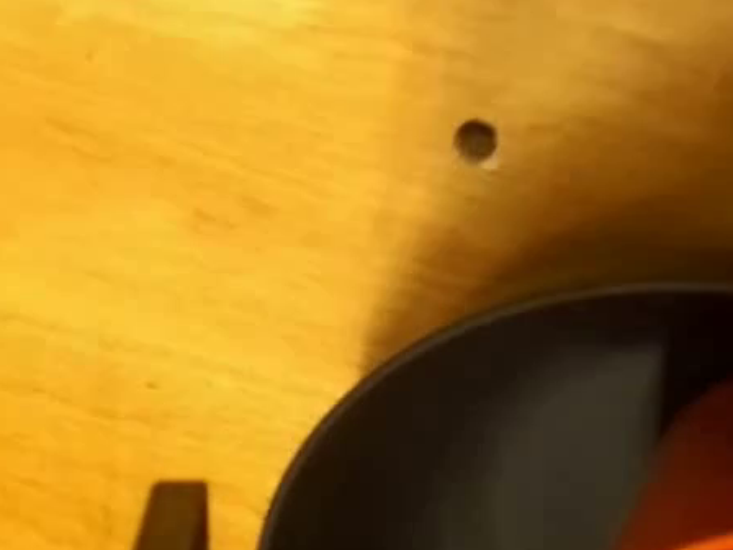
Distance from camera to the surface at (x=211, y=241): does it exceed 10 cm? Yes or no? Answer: yes
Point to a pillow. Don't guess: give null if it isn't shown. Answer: null
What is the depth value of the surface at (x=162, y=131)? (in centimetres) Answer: 28.4
